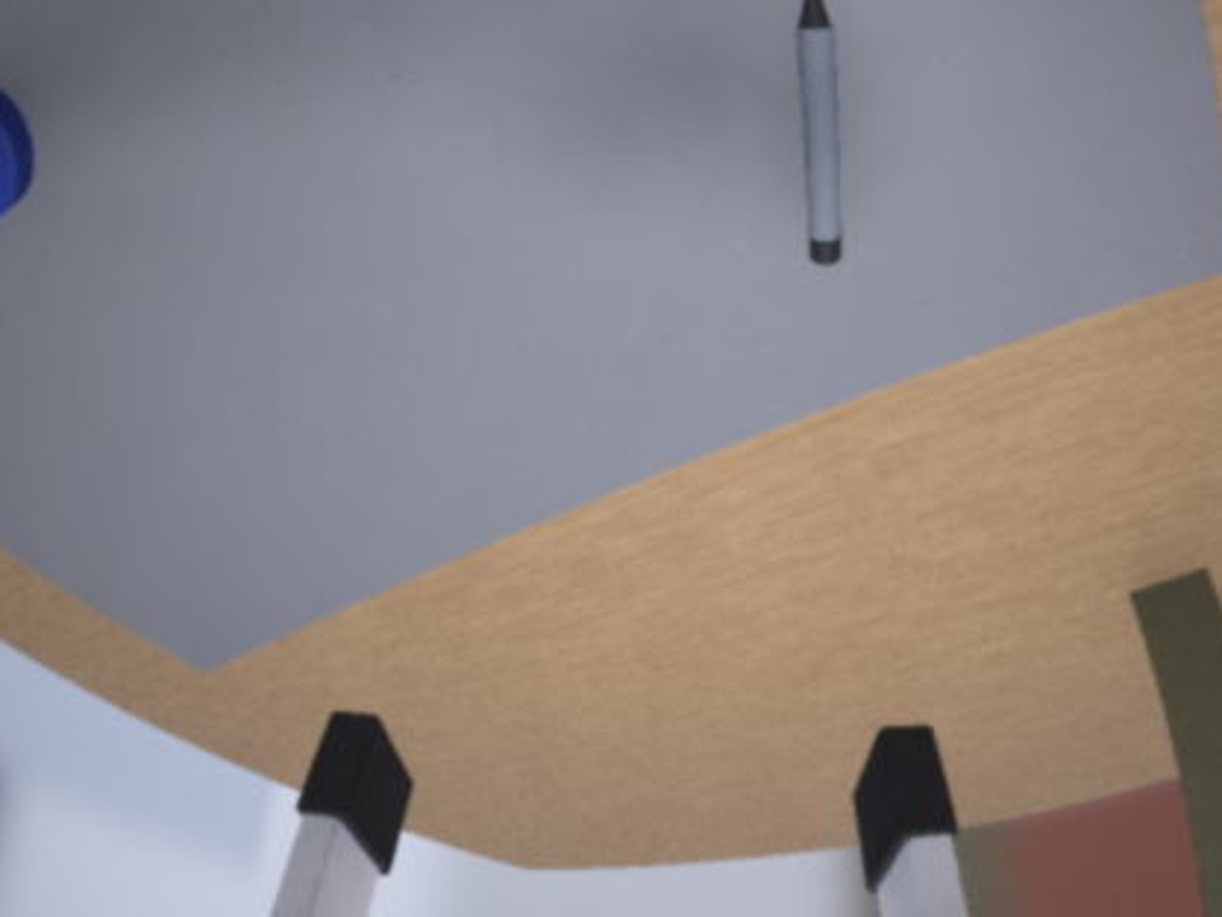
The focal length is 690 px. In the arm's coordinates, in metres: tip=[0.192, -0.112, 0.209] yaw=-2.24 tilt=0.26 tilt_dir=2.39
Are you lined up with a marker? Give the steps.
Marker: pixel (821, 124)
Where the gripper would land: (677, 161)
Gap right in the image ~ 0.060 m
Gap up in the image ~ 0.027 m
Image right, in the arm's axes = (cos(yaw), sin(yaw)) = (cos(-2.24), sin(-2.24)) = (-0.620, -0.784)
Image up, in the arm's axes = (-sin(yaw), cos(yaw)) = (0.784, -0.620)
Move = gap right * image right + gap up * image up = 0.060 * (-0.620, -0.784) + 0.027 * (0.784, -0.620) = (-0.016, -0.064) m
New position = tip + move = (0.192, -0.112) + (-0.016, -0.064) = (0.176, -0.176) m
Distance to move = sqrt((-0.016)**2 + (-0.064)**2) = 0.066 m
Lined up (within 0.02 m)? 0.066 >= 0.02, so no
